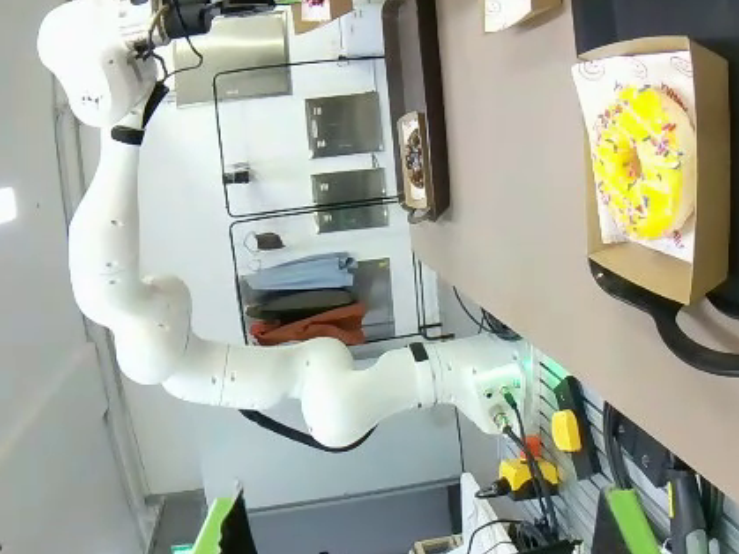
estimated 3D distance, the point at (x=73, y=214) to the point at (x=542, y=260): 3.7 meters
camera proximity the point at (x=244, y=371) vs the point at (x=321, y=221): The point at (x=244, y=371)
depth reading for the point at (x=480, y=43): 0.7 meters
